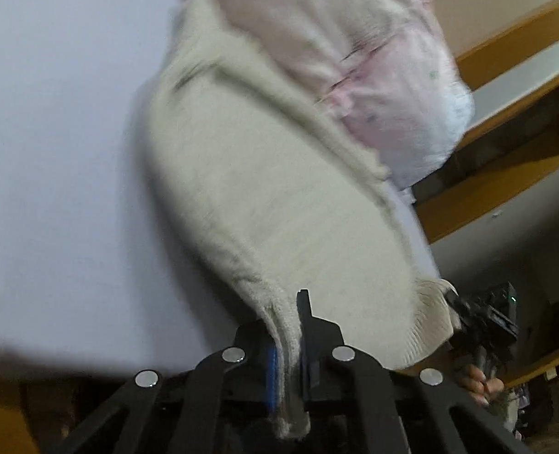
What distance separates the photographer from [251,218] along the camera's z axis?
6.78 inches

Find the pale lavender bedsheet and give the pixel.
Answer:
(29, 151)

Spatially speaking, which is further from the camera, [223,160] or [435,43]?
[435,43]

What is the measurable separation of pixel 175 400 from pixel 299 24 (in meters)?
0.486

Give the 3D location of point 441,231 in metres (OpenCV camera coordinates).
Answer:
(1.331, 0.037, 2.051)

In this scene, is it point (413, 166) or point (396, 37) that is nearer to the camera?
point (396, 37)

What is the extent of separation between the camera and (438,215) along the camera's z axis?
2137mm

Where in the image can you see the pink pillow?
(336, 23)

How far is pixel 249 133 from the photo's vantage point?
225 mm

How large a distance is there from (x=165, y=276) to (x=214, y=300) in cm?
2.8

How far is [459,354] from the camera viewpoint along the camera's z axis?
13.11 inches

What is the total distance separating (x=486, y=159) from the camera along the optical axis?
1830 millimetres

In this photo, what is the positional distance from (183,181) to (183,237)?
0.029 metres

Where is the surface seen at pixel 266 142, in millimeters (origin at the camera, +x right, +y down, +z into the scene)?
(-12, -74, 240)

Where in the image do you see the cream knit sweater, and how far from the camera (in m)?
(272, 187), 0.209 m

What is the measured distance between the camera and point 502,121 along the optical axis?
0.839m

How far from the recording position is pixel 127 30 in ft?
0.549

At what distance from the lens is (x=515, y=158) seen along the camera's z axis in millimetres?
1638

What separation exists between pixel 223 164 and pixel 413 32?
2.025 ft

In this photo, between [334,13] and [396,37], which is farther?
[396,37]
